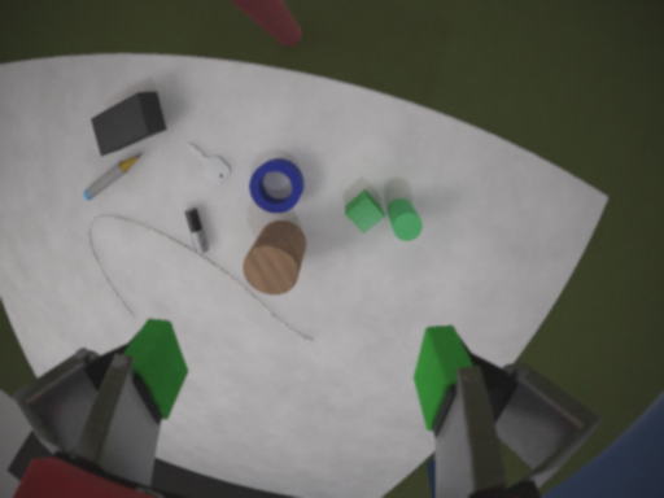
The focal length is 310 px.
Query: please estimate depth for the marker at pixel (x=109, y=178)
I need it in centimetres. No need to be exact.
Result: 29 cm
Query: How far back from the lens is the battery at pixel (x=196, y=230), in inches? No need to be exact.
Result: 12 in
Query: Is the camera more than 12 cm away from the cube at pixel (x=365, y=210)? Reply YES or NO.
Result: YES
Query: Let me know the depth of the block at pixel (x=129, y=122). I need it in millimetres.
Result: 241 mm
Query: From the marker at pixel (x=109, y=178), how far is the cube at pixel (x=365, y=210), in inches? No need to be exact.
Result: 11 in
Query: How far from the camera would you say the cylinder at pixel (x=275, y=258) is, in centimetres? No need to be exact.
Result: 27 cm
